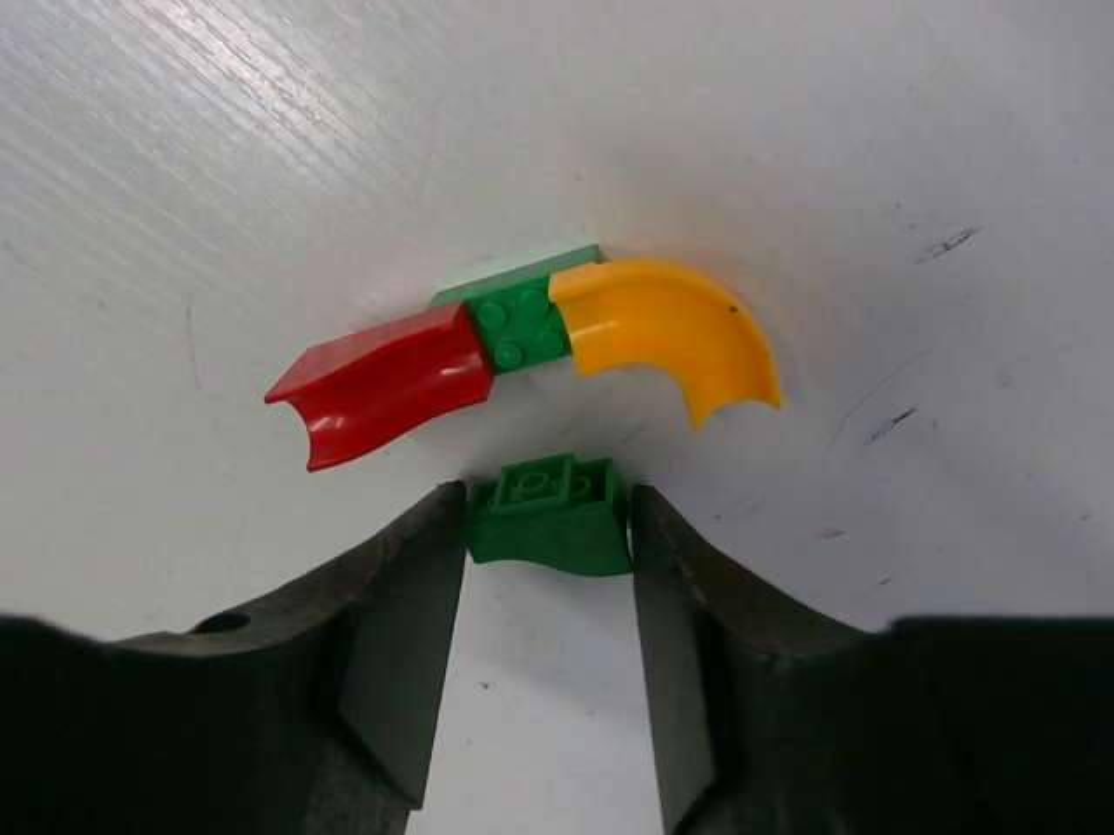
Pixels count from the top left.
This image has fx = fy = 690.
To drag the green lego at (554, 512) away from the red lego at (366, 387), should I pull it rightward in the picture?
yes

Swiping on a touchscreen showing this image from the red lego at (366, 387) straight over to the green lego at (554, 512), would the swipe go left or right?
right

